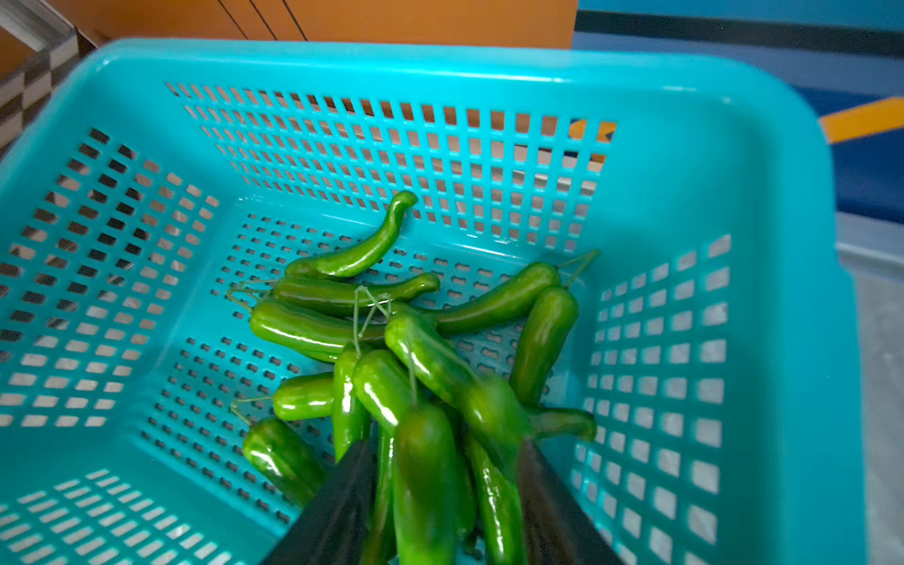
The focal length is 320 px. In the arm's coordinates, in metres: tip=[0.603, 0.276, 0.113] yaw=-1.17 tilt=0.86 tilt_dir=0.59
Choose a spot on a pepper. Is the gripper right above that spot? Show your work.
Pepper: at (340, 263)
Where the gripper would land: (465, 443)
Gap right in the image ≈ -0.082 m
Gap up in the image ≈ 0.092 m
Image right, in the arm's axes = (cos(yaw), sin(yaw)) = (cos(-1.17), sin(-1.17)) = (0.390, -0.921)
Image up, in the arm's axes = (-sin(yaw), cos(yaw)) = (0.921, 0.390)
Move = gap right · image right + gap up · image up = -0.082 · (0.390, -0.921) + 0.092 · (0.921, 0.390) = (0.053, 0.111) m
New position = tip + move = (0.603, 0.276) + (0.053, 0.111) = (0.656, 0.387) m
Distance to move = √(0.053² + 0.111²) = 0.123 m
Lined up (within 0.02 m)? 0.123 ≥ 0.02, so no
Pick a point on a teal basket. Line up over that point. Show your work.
Teal basket: at (202, 161)
Where the gripper would land: (465, 443)
Gap right in the image ≈ -0.199 m
Gap up in the image ≈ 0.173 m
Image right, in the arm's axes = (cos(yaw), sin(yaw)) = (cos(-1.17), sin(-1.17)) = (0.390, -0.921)
Image up, in the arm's axes = (-sin(yaw), cos(yaw)) = (0.921, 0.390)
Move = gap right · image right + gap up · image up = -0.199 · (0.390, -0.921) + 0.173 · (0.921, 0.390) = (0.082, 0.251) m
New position = tip + move = (0.603, 0.276) + (0.082, 0.251) = (0.685, 0.527) m
Distance to move = √(0.082² + 0.251²) = 0.264 m
Lined up before the move (within 0.02 m)? 0.264 ≥ 0.02, so no
